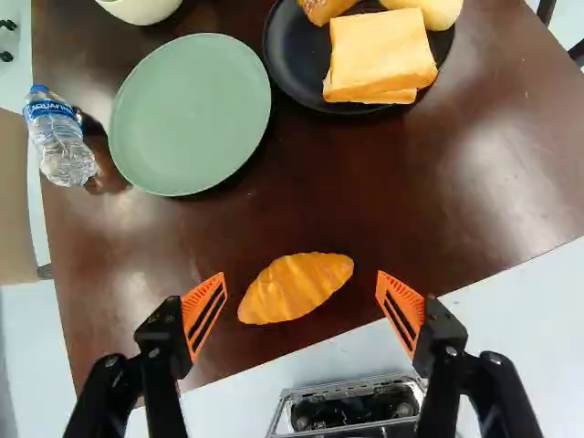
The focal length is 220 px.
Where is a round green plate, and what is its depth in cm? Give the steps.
Position in the image: (192, 111)
Edge pixels: (111, 154), (266, 76)
Apparent size = sqrt((266 - 111)^2 + (154 - 76)^2) = 174 px
Physical size ≈ 25.3 cm
Distance = focal length * physical size / apparent size = 220 * 25.3 / 174 = 32.0 cm
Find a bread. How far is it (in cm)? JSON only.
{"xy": [441, 13], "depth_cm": 25.6}
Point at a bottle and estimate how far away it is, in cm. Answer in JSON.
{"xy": [67, 161], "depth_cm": 29.9}
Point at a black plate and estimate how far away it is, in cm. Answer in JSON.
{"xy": [297, 46], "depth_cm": 31.7}
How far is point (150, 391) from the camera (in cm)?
9.1
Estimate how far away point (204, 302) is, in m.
0.146
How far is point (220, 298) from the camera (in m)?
0.176
